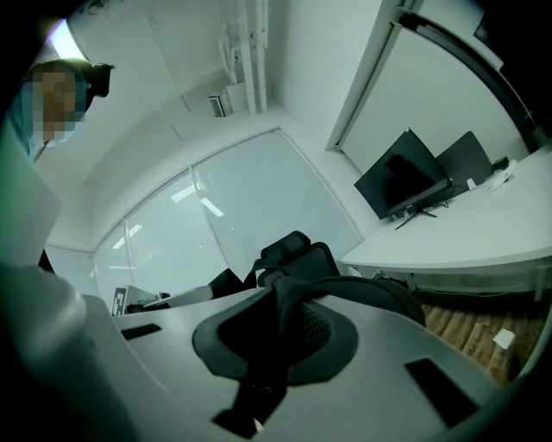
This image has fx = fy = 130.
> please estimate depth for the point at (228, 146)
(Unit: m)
1.45 m
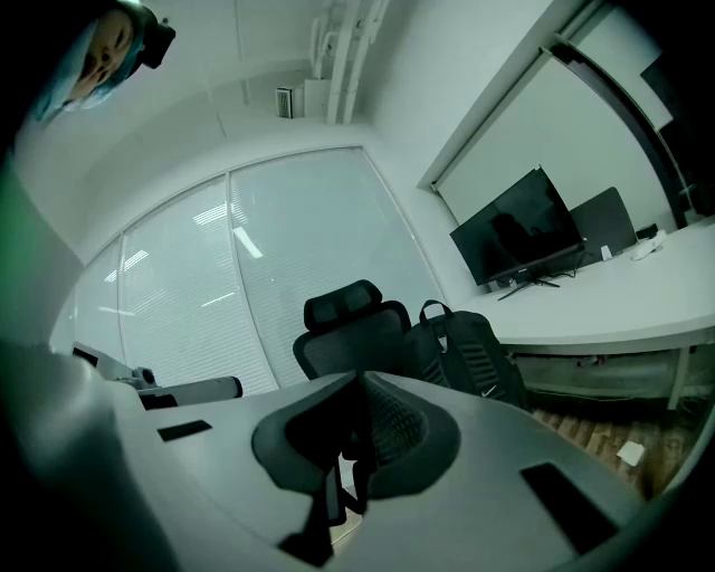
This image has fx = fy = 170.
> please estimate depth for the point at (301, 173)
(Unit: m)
1.19 m
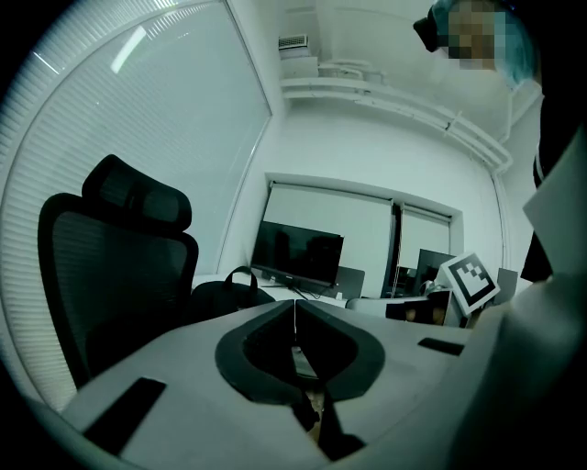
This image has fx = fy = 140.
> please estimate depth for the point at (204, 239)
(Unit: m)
0.85 m
